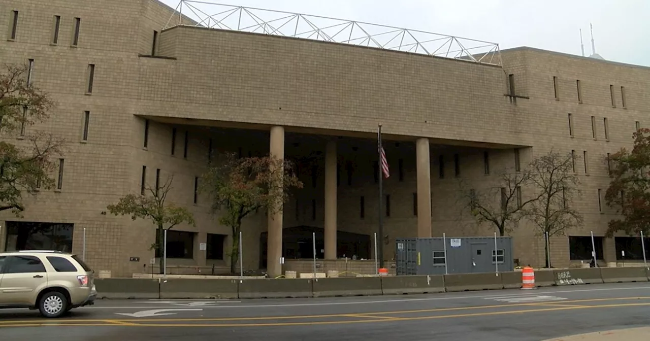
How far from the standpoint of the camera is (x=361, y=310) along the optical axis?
53.4ft

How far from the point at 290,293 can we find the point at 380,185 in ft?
39.5

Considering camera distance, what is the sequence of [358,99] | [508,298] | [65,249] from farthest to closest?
1. [358,99]
2. [65,249]
3. [508,298]

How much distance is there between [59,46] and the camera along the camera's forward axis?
3372cm

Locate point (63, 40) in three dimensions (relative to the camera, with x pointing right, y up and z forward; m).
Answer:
(-17.08, 8.48, 33.88)

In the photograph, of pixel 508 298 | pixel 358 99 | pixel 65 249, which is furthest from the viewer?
pixel 358 99

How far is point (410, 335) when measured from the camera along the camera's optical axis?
436 inches

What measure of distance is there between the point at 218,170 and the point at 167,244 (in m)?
6.92

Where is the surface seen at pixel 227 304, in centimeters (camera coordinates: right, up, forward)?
(-353, -484, 1869)

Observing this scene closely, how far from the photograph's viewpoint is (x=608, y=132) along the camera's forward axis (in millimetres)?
45906

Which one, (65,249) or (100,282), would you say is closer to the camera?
(100,282)

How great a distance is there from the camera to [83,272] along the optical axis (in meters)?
14.5

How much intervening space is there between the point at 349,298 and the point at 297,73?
20.8 m

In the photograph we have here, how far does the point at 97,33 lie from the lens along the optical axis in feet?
113

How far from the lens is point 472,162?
4812cm

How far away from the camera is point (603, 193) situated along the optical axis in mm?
44750

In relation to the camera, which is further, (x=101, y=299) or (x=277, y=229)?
(x=277, y=229)

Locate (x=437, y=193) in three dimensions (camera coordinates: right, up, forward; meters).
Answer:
(10.97, -2.19, 50.31)

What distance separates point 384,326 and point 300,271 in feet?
95.2

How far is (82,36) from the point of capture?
34219mm

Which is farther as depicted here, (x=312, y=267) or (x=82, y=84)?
(x=312, y=267)

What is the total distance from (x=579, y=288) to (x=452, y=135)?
19.5 meters

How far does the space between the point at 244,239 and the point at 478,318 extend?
111ft
